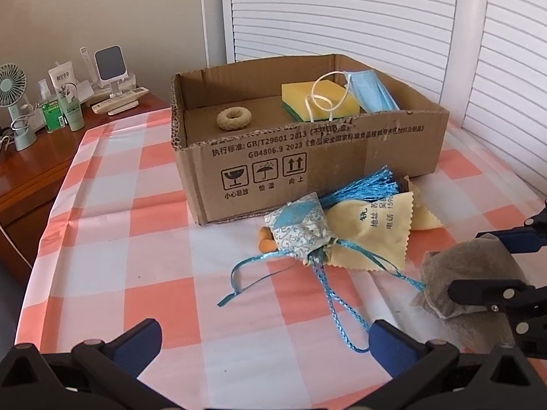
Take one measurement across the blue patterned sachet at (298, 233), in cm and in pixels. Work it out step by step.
True span ≈ 4.0 cm
Edge pixels: (276, 245), (325, 219)
Span in pixels = sqrt((325 - 276)^2 + (245 - 219)^2) = 55 px
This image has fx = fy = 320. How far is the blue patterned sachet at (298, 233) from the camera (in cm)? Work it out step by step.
Distance from the camera = focal length * true span / span in pixels = 320 * 4.0 / 55 = 23.3 cm
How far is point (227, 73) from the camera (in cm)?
39.7
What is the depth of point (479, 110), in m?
0.389
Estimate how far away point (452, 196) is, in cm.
28.4
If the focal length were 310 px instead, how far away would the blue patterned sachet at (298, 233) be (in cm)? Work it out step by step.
Distance from the camera = focal length * true span / span in pixels = 310 * 4.0 / 55 = 22.5 cm
